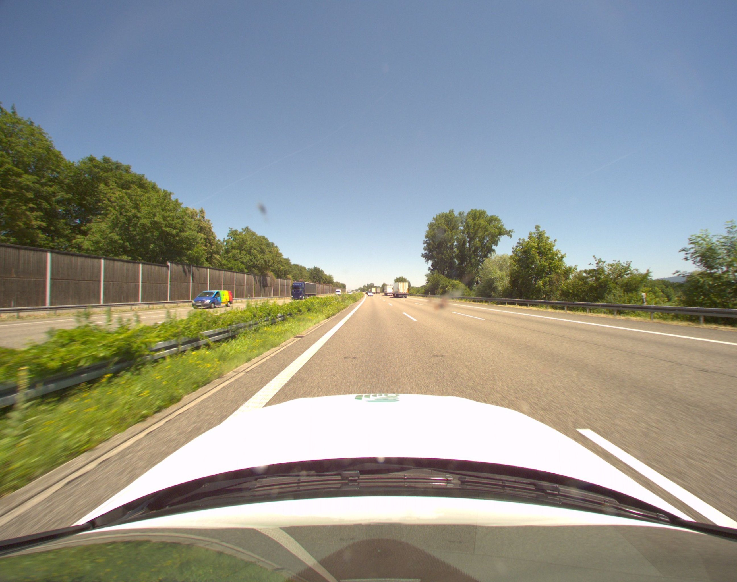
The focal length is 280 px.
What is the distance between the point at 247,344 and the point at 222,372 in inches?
80.4

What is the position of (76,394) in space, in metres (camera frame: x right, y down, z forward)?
(-4.10, 1.43, 3.81)

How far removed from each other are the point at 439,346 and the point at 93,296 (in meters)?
30.9

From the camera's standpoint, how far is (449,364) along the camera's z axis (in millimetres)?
5745

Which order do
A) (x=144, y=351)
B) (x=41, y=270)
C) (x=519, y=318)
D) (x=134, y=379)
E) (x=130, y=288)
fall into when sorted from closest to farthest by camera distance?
(x=134, y=379) < (x=144, y=351) < (x=519, y=318) < (x=41, y=270) < (x=130, y=288)

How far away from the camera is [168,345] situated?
532 cm

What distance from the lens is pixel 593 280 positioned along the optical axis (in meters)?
21.6

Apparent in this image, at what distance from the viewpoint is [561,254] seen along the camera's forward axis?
27135 millimetres

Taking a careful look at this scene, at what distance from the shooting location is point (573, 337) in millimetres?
8979

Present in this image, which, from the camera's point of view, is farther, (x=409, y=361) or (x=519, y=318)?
(x=519, y=318)

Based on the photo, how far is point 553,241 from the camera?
1083 inches

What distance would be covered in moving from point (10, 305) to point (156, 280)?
1262 centimetres

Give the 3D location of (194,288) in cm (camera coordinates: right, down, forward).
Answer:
(-2446, -9, 3772)

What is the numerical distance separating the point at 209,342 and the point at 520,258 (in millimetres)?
29384

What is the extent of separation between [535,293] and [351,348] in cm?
2577

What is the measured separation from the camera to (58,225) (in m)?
35.6

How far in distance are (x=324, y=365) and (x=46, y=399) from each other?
12.6 feet

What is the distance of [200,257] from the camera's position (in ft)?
137

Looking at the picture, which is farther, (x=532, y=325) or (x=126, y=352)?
(x=532, y=325)

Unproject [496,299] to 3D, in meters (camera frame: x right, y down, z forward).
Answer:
(13.34, 1.09, 29.94)

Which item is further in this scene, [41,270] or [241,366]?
[41,270]

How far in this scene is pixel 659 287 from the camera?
1892cm

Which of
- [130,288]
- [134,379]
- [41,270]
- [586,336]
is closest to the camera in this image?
[134,379]
